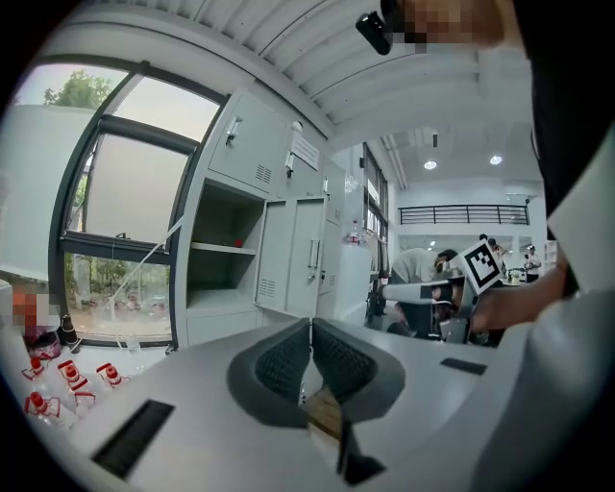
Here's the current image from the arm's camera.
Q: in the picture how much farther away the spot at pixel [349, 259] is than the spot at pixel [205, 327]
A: approximately 64.4 centimeters
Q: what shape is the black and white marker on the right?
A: it's square, tilted at an angle.
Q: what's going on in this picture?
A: a fisheye view from a gripper shows a bright room with grey metal lockers, a big window, some red-topped bottles on the left and people in the background.
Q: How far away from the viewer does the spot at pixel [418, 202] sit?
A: approximately 529.1 centimeters
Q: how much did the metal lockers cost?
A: can't tell from the photo
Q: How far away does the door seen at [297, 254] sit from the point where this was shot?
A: approximately 49.5 centimeters
